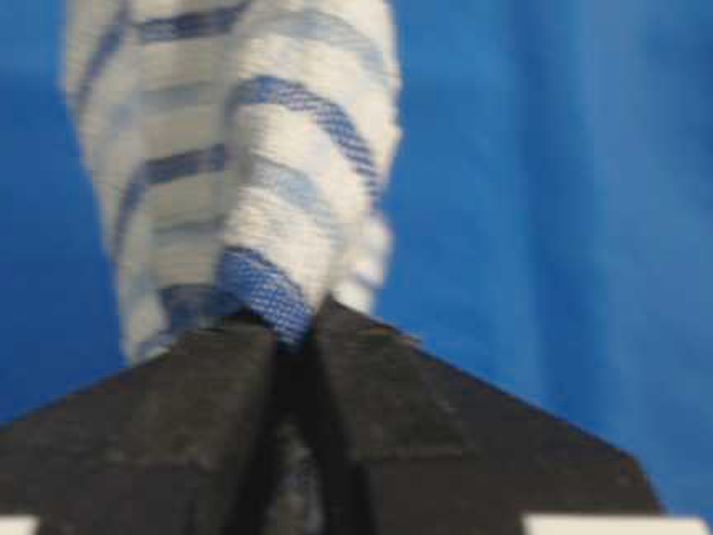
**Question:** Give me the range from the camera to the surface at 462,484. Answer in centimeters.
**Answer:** About 9.0 cm.

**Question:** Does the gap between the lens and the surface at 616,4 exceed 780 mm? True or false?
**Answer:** false

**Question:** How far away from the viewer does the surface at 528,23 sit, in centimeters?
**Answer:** Its depth is about 45.7 cm.

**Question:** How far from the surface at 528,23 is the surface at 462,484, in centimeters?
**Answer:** That's roughly 39.2 cm.

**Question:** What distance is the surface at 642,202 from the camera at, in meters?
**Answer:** Depth: 0.438 m.

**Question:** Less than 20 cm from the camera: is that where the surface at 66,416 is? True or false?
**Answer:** true

